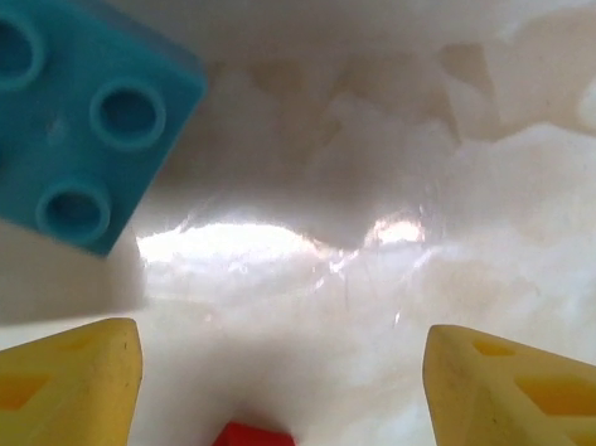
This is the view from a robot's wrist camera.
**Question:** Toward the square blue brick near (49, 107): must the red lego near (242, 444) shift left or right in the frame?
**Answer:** Left.

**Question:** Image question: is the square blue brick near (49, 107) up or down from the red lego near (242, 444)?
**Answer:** Up.

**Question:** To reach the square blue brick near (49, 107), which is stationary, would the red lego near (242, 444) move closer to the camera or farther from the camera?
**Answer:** Closer.

